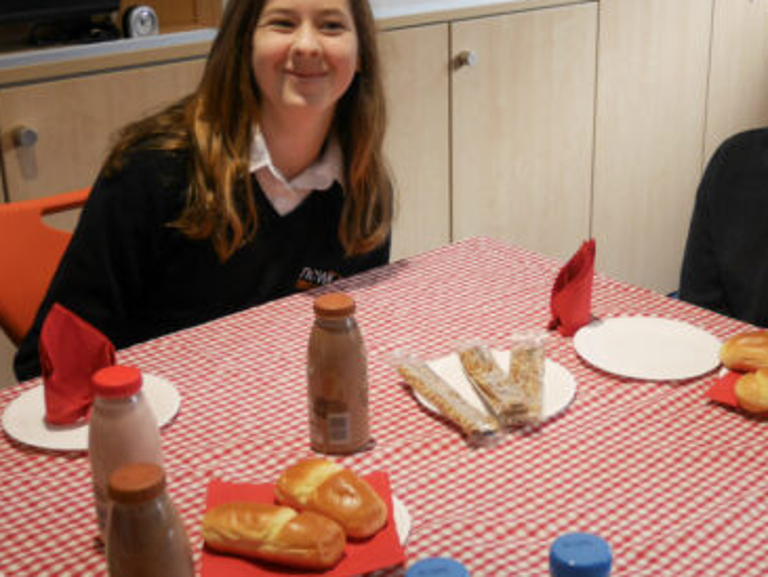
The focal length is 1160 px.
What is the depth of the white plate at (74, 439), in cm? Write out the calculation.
Opposite edges: (0, 424), (183, 406)
Actual size ≈ 20.7 cm
Apparent size = √((183 - 0)² + (424 - 406)²) = 184 px
Depth = focal length · actual size / apparent size = 1160 · 20.7 / 184 = 130.5 cm
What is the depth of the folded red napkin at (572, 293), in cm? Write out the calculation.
Opposite edges: (579, 247), (573, 335)
Actual size ≈ 12.2 cm
Apparent size = √((579 - 573)² + (335 - 247)²) = 88 px
Depth = focal length · actual size / apparent size = 1160 · 12.2 / 88 = 160.8 cm
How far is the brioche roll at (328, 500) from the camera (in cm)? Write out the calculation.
Opposite edges: (284, 470), (386, 524)
Actual size ≈ 11.1 cm
Apparent size = √((386 - 284)² + (524 - 470)²) = 115 px
Depth = focal length · actual size / apparent size = 1160 · 11.1 / 115 = 112.0 cm
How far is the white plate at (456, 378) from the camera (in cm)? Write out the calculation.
Opposite edges: (414, 394), (574, 401)
Actual size ≈ 19.8 cm
Apparent size = √((574 - 414)² + (401 - 394)²) = 160 px
Depth = focal length · actual size / apparent size = 1160 · 19.8 / 160 = 143.6 cm
